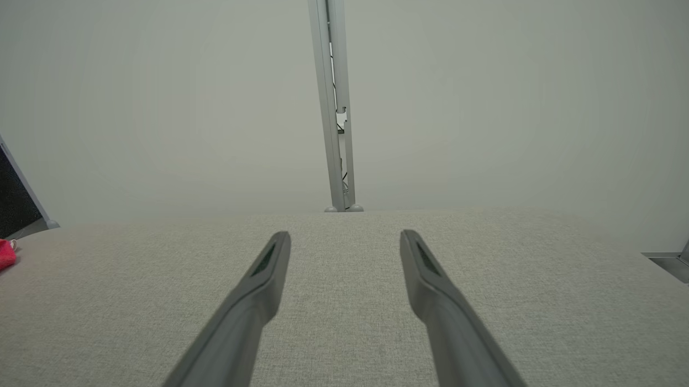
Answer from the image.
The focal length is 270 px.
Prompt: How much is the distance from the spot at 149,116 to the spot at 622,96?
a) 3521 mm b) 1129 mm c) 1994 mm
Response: b) 1129 mm

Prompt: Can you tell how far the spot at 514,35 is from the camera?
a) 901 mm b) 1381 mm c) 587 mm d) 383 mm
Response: c) 587 mm

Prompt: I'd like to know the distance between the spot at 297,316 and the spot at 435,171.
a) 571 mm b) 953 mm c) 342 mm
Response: a) 571 mm

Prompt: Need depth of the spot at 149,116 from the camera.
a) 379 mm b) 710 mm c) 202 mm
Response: b) 710 mm

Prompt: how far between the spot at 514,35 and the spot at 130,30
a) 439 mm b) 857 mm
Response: b) 857 mm

